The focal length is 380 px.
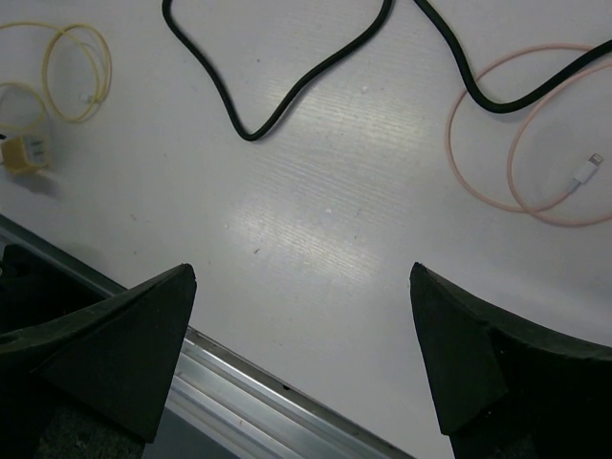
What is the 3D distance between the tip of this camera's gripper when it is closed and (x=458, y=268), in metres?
0.189

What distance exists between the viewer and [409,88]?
300 millimetres

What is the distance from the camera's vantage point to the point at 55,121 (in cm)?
46.8

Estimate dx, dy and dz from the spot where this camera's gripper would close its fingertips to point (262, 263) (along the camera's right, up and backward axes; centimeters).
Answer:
(-4.4, -1.6, -21.5)

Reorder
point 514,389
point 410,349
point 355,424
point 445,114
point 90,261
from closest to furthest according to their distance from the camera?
point 514,389, point 445,114, point 410,349, point 355,424, point 90,261

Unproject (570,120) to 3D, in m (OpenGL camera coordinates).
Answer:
(0.179, 0.075, -0.260)

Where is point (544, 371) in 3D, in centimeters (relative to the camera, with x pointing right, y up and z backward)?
(3.8, -2.3, -6.0)

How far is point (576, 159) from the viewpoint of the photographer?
0.853 ft

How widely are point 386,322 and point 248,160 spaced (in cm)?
19.7

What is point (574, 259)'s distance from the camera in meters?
0.265

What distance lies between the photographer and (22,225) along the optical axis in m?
0.508

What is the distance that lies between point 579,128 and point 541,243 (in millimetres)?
83

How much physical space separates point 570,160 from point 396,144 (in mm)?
123

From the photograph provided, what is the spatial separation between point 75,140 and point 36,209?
0.392ft

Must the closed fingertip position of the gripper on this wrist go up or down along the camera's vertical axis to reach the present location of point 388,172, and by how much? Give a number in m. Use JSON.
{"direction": "up", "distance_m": 0.064}

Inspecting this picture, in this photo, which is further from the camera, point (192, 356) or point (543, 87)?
point (192, 356)

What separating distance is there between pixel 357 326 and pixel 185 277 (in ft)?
0.726

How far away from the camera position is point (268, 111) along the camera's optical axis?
1.147 ft

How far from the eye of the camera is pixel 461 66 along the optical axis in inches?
10.94

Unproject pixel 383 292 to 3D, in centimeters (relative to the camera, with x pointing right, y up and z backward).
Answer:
(6.0, -5.5, -31.9)

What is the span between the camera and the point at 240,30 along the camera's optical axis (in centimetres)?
35.6

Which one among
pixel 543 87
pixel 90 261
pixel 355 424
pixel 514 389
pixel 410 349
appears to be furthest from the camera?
pixel 90 261

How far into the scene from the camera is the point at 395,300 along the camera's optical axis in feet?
1.038

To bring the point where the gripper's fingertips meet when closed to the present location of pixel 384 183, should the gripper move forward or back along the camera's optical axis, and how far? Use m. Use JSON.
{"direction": "forward", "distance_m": 0.164}

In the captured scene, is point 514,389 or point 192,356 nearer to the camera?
point 514,389

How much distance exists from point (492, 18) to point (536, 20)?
29 millimetres

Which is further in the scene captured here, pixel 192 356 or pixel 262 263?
pixel 192 356
